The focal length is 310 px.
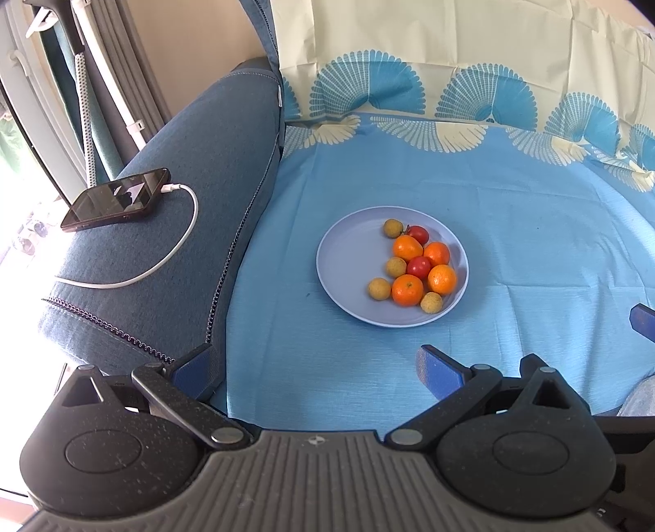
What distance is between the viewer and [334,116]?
0.63 m

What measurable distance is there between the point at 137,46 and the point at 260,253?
0.89 m

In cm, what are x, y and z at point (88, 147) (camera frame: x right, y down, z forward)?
(-55.0, -30.2, 52.1)

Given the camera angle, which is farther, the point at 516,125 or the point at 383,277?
the point at 516,125

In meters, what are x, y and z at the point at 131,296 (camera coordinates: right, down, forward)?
(-0.176, 0.021, 0.246)

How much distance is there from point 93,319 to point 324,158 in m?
0.49

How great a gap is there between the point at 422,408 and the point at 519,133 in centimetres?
62.8

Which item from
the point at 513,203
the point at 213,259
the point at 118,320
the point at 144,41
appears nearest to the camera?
the point at 118,320

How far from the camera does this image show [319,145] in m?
0.59

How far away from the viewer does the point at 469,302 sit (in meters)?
0.35

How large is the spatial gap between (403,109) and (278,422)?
65.9 centimetres

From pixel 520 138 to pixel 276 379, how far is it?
2.265 ft

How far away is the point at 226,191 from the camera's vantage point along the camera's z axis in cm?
39.5

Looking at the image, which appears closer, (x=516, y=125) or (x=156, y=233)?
(x=156, y=233)

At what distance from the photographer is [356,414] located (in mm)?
295

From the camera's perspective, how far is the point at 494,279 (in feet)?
1.21

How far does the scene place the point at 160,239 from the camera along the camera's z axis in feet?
0.93

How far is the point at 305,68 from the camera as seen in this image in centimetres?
54.7

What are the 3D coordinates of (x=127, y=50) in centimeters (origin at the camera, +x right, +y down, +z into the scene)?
(-58.6, -68.2, 59.6)

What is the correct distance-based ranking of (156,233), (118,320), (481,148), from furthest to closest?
(481,148) > (156,233) > (118,320)

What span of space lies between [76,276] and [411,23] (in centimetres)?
72.7

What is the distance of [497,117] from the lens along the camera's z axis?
0.56 m
